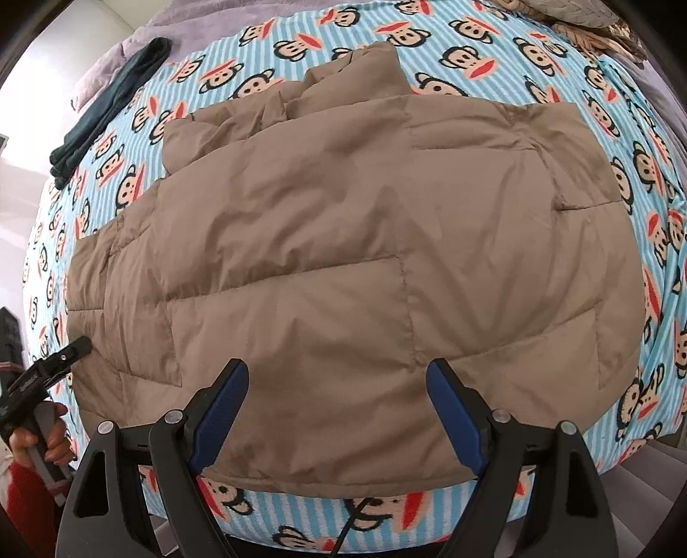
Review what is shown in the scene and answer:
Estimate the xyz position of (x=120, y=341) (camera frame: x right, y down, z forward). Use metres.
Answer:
(-0.185, 0.043, 0.166)

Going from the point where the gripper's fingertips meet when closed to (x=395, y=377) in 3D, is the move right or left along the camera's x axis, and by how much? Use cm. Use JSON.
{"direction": "right", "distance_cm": 2.8}

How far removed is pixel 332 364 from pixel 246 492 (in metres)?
0.172

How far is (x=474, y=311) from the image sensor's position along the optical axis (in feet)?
0.380

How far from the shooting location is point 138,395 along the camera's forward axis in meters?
0.167

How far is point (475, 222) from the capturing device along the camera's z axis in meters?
0.115

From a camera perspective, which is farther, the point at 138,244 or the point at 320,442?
the point at 138,244

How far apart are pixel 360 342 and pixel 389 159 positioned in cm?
9.7

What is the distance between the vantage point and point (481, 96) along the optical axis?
0.645 feet

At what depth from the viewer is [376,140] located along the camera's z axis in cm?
13.0

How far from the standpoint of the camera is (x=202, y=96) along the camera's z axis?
0.878ft

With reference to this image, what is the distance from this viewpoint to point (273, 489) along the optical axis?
13.7 centimetres

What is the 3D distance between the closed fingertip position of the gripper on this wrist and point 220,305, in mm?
72

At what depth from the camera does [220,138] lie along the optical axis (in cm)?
18.7

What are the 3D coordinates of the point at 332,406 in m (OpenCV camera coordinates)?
(-0.002, 0.057, 0.122)

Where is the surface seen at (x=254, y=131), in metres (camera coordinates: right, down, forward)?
(-0.068, -0.134, 0.183)

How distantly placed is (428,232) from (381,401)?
0.085 m

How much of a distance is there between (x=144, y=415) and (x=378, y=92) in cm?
32.8

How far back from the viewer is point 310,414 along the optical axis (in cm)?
12.3

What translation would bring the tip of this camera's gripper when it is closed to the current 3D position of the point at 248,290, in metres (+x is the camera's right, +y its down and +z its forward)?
(-0.048, -0.037, 0.006)

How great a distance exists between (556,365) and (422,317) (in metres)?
0.088

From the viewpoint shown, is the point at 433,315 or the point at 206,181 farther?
the point at 206,181

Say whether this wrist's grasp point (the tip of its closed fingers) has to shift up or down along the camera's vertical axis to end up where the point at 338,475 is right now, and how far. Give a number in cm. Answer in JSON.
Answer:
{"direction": "down", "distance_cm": 6.5}

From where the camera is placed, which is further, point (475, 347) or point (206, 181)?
point (206, 181)

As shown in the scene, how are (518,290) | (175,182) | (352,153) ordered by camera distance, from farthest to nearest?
1. (175,182)
2. (352,153)
3. (518,290)

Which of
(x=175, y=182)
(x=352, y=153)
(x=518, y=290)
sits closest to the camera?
(x=518, y=290)
